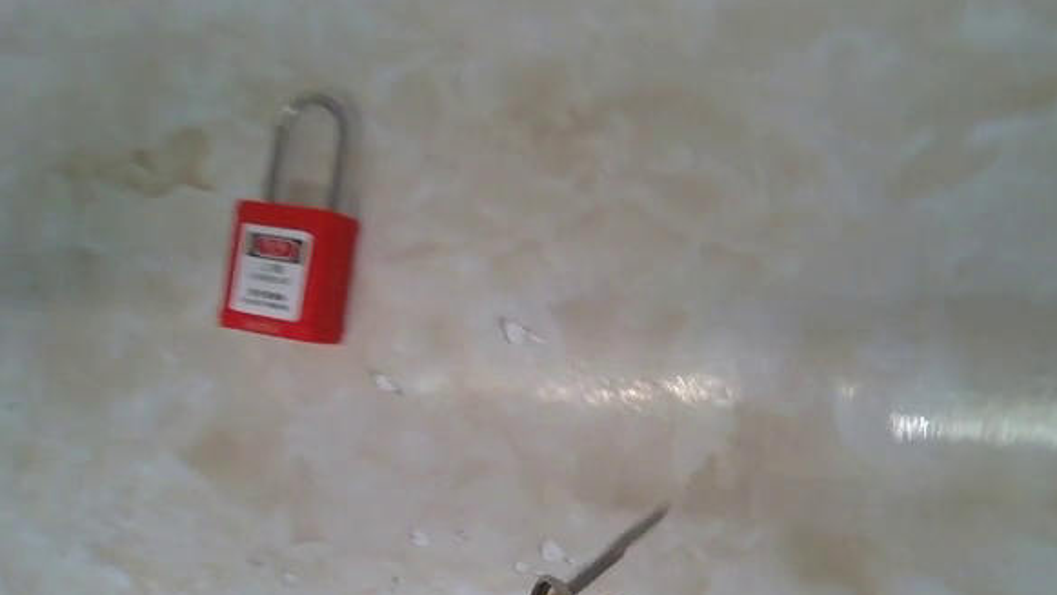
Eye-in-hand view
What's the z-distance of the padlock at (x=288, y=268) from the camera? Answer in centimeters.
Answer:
The distance between the lens and the padlock at (x=288, y=268) is 24.0 cm.
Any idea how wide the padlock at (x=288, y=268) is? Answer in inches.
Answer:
The real-world width of the padlock at (x=288, y=268) is close to 1.6 in.
